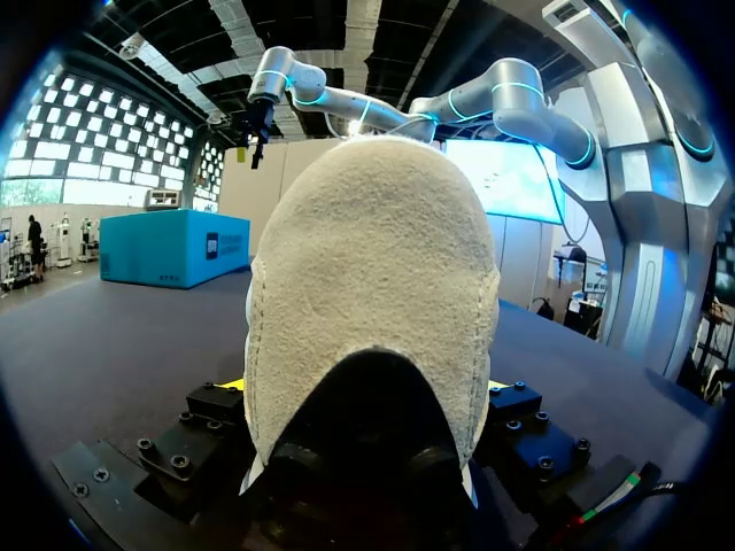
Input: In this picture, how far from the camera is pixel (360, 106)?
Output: Maybe 23.3in.
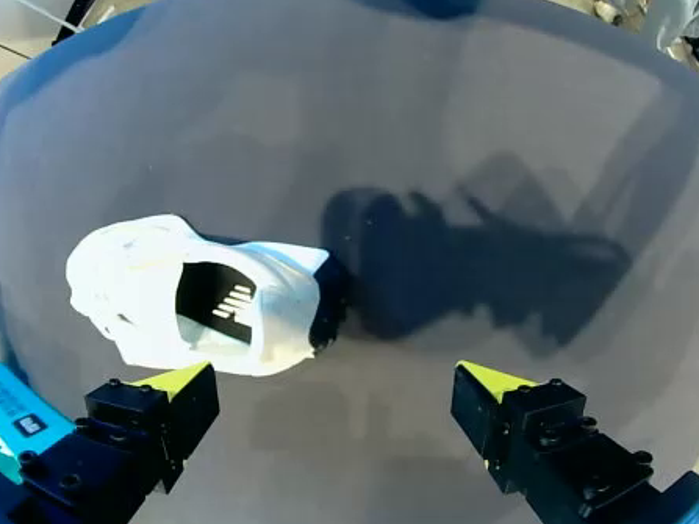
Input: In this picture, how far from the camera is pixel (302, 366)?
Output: Maybe 11.4in.
